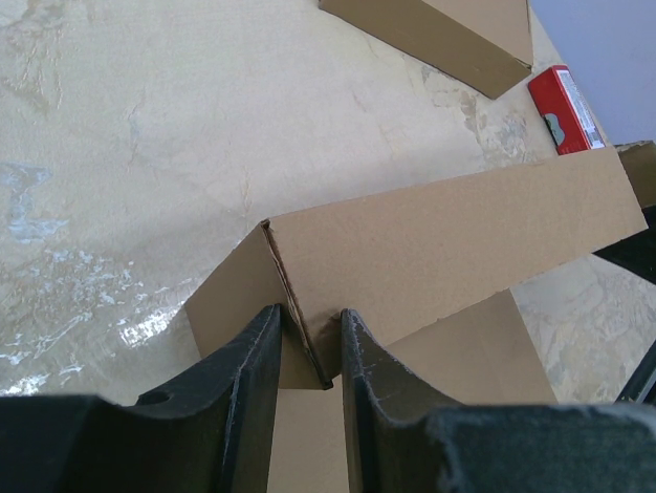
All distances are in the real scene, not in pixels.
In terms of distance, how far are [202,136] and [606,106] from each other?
683 millimetres

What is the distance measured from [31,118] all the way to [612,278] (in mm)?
659

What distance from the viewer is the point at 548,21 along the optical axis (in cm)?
69.8

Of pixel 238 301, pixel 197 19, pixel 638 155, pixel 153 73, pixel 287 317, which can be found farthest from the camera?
pixel 197 19

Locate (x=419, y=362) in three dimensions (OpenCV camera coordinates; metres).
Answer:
(0.082, 0.104, 0.364)

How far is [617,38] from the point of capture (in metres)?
0.635

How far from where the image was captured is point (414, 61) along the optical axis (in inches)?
19.12

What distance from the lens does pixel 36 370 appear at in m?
0.245

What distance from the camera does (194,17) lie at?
1.203ft

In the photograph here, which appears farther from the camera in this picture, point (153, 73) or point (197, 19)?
point (197, 19)

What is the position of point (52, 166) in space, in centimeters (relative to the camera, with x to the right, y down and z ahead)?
(-18.9, -5.5, 28.1)

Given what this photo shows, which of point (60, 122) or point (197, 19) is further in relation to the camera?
point (197, 19)

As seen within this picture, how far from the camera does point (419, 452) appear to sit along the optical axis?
39 millimetres

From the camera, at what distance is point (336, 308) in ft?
0.483

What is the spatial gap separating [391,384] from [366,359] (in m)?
0.015

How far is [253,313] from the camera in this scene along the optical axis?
0.176 meters

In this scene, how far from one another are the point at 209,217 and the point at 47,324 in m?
0.127

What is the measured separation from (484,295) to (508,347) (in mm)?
274

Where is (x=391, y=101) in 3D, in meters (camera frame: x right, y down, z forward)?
(0.070, -0.159, 0.448)

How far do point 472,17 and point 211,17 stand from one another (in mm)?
287

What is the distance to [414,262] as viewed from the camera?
16.9 cm

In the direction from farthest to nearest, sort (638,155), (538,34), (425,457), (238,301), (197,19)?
(538,34)
(197,19)
(638,155)
(238,301)
(425,457)

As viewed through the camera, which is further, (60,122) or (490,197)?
(60,122)
